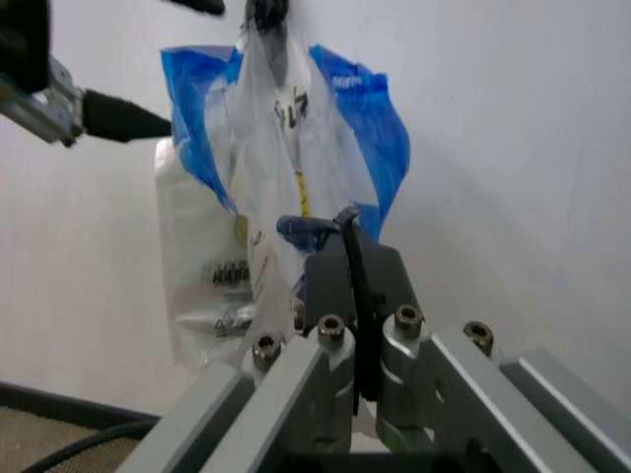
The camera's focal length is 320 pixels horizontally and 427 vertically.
Would you say the surface at (x=625, y=114) or the surface at (x=175, y=342) is farther from the camera? Answer: the surface at (x=175, y=342)
How much distance lies between the surface at (x=175, y=342) and the surface at (x=523, y=252), point to point? Answer: 50.6 cm
Which is closer to where the photo was taken from, the surface at (x=69, y=436) or the surface at (x=187, y=242)? Answer: the surface at (x=187, y=242)
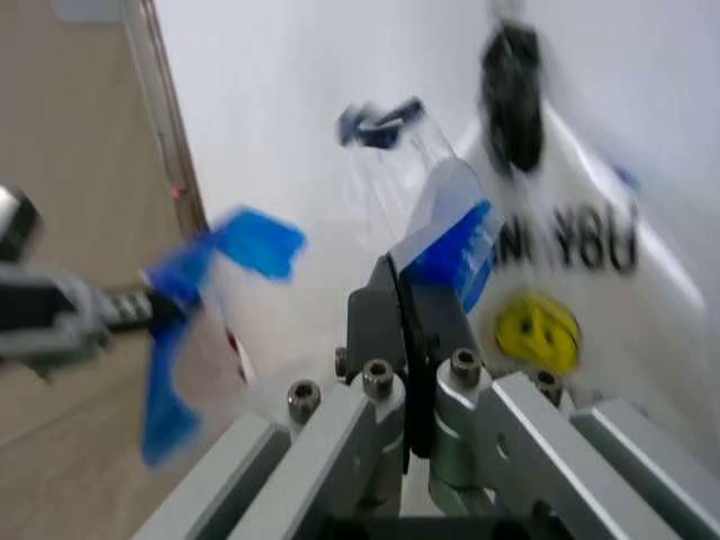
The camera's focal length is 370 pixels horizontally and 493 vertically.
Would you say the surface at (x=385, y=33) or the surface at (x=440, y=428) is farther from the camera? Answer: the surface at (x=385, y=33)
How much distance lies between the surface at (x=385, y=33) and the surface at (x=545, y=32), point to point? Answer: 20.3 cm
Which is closer to where the photo was taken from, the surface at (x=545, y=32) or the surface at (x=86, y=110)? Answer: the surface at (x=545, y=32)
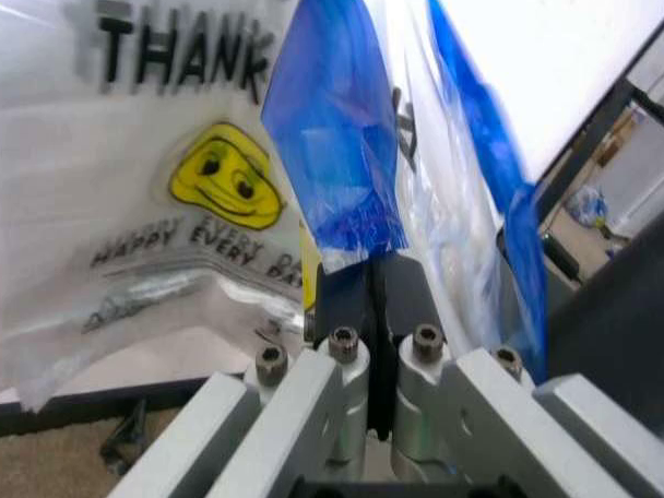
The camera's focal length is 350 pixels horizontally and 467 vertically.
Would you say the surface at (x=494, y=463) or the surface at (x=529, y=144) is farther from the camera? Answer: the surface at (x=529, y=144)
How much distance lies between the surface at (x=529, y=144) and the surface at (x=224, y=234), point to point? Answer: 43.2 cm
Which is closer to where the photo was taken from, the surface at (x=273, y=10) or the surface at (x=72, y=62)? Answer: the surface at (x=72, y=62)
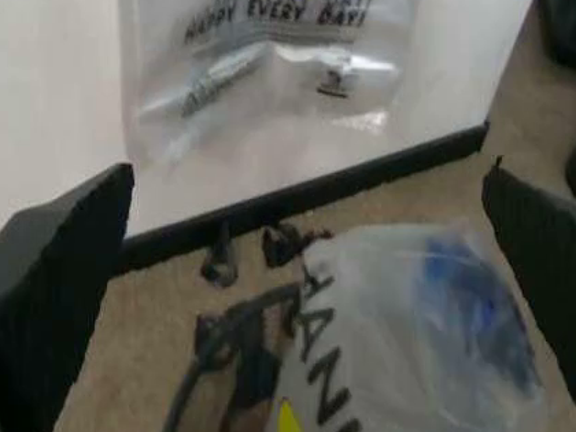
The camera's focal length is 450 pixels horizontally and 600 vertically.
Would you say the surface at (x=115, y=370) or the surface at (x=36, y=413) is farther from the camera? Answer: the surface at (x=115, y=370)
How much distance lies between the surface at (x=183, y=61) and the surface at (x=358, y=52), point to point? Answer: 20.3 cm
Which is closer to where the photo was taken from, the surface at (x=541, y=294) or the surface at (x=391, y=117)? Answer: the surface at (x=541, y=294)
